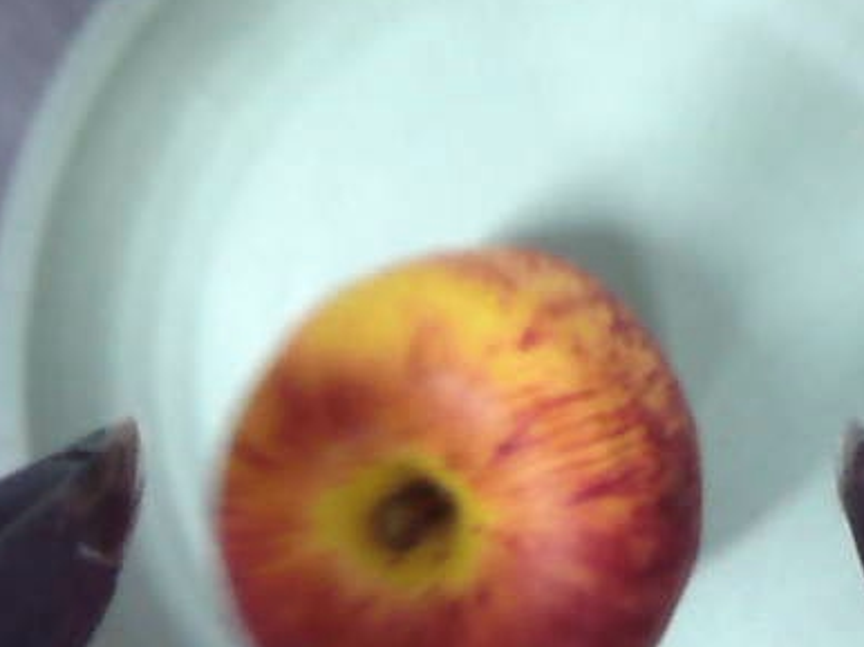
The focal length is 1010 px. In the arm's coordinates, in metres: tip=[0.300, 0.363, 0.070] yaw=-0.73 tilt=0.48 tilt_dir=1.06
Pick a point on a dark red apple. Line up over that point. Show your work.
Dark red apple: pixel (462, 491)
Where the gripper would land: (498, 447)
Offset right in the image ~ -0.003 m
Offset up in the image ~ -0.004 m
Image right, in the arm's axes = (cos(yaw), sin(yaw)) = (cos(-0.73), sin(-0.73)) = (0.745, -0.667)
Image up, in the arm's axes = (-sin(yaw), cos(yaw)) = (0.667, 0.745)
Move = offset right * image right + offset up * image up = -0.003 * (0.745, -0.667) + (-0.004) * (0.667, 0.745) = (-0.005, -0.001) m
Target = tip + move = (0.300, 0.363) + (-0.005, -0.001) = (0.295, 0.362) m
Length of the move = sqrt((-0.005)**2 + (-0.001)**2) = 0.005 m
Already lined up (within 0.02 m)? 0.005 < 0.02, so yes
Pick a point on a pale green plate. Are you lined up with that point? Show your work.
Pale green plate: pixel (842, 119)
Where the gripper would land: (498, 447)
Offset right in the image ~ 0.056 m
Offset up in the image ~ 0.054 m
Image right, in the arm's axes = (cos(yaw), sin(yaw)) = (cos(-0.73), sin(-0.73)) = (0.745, -0.667)
Image up, in the arm's axes = (-sin(yaw), cos(yaw)) = (0.667, 0.745)
Move = offset right * image right + offset up * image up = 0.056 * (0.745, -0.667) + 0.054 * (0.667, 0.745) = (0.078, 0.003) m
Target = tip + move = (0.300, 0.363) + (0.078, 0.003) = (0.378, 0.366) m
Length of the move = sqrt(0.078**2 + 0.003**2) = 0.078 m
Lined up (within 0.02 m)? 0.078 >= 0.02, so no
